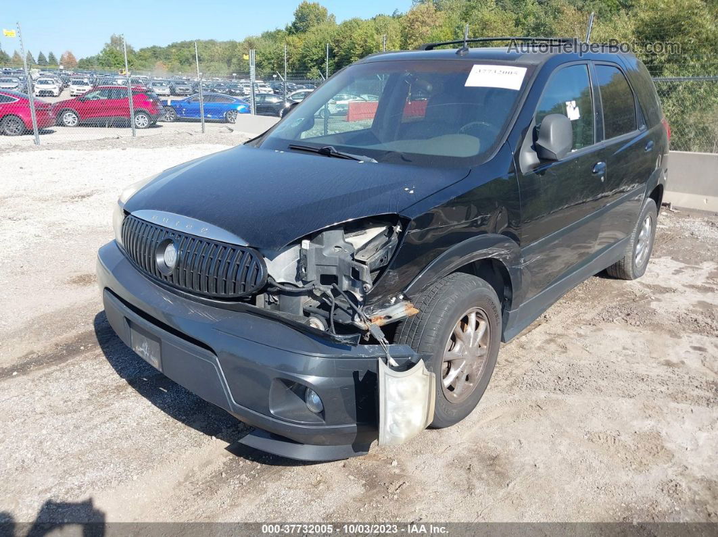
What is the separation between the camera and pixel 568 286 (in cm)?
446

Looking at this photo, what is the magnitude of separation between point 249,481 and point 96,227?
18.2ft

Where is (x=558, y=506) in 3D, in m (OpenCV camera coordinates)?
(0.95, 1.13, 2.88)

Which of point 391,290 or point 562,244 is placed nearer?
point 391,290

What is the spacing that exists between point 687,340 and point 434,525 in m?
3.04

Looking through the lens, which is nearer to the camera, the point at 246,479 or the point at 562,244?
the point at 246,479

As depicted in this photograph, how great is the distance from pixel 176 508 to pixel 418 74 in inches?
121

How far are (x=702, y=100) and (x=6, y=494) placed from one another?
1363cm

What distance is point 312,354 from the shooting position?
2521 millimetres

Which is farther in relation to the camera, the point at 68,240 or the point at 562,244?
the point at 68,240

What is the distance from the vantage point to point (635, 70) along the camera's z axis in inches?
211

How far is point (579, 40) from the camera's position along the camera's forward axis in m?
5.00

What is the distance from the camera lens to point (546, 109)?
150 inches

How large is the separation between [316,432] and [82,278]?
159 inches

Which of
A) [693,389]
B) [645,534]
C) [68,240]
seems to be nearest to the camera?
[645,534]

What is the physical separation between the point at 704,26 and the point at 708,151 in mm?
4484

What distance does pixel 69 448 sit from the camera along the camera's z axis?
127 inches

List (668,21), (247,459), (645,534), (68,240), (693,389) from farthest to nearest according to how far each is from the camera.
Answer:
1. (668,21)
2. (68,240)
3. (693,389)
4. (247,459)
5. (645,534)

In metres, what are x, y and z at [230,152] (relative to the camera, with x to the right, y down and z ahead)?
(-0.87, -0.79, 4.13)

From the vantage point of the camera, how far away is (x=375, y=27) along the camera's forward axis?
162 ft

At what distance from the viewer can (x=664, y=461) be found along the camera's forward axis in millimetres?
3242

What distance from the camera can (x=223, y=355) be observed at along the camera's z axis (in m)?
2.64

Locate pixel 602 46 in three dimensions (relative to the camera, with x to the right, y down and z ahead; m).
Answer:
(2.05, -1.87, 5.13)
